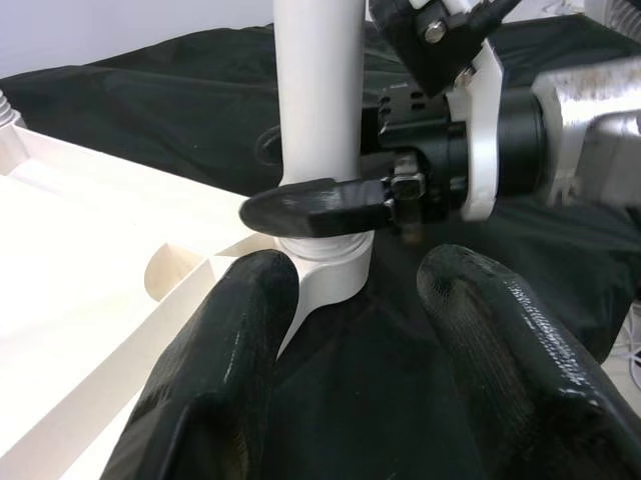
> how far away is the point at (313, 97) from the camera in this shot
Roughly 0.173 meters.
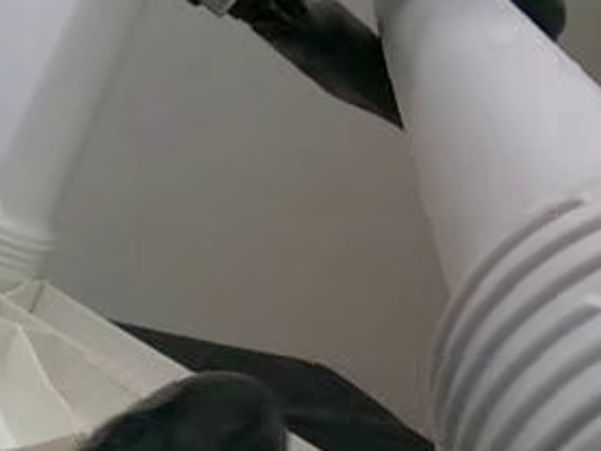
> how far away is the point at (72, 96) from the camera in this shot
Roughly 0.550 meters.
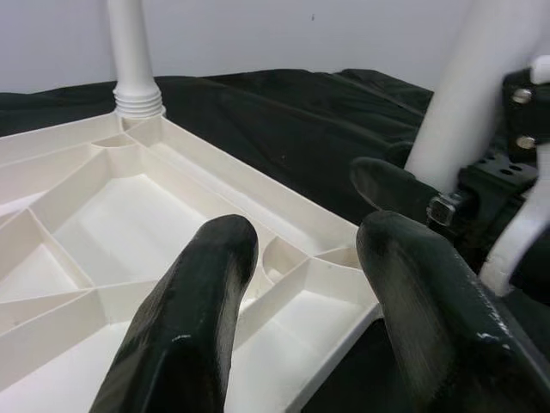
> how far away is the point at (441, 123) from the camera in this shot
Roughly 0.170 meters.
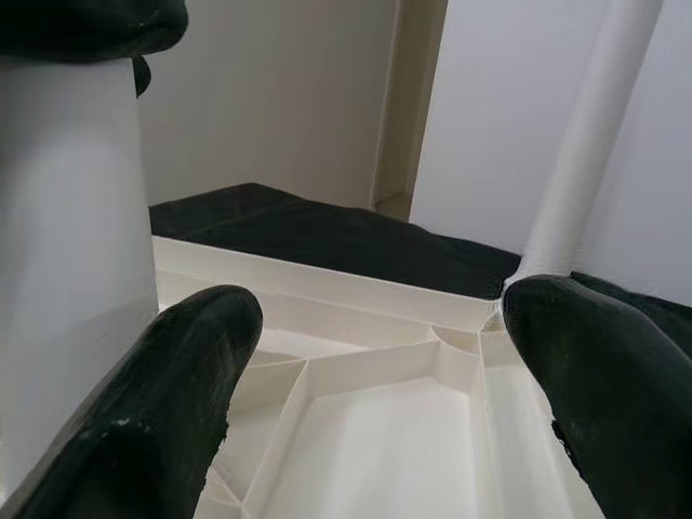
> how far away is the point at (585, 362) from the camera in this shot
Roughly 0.073 meters.
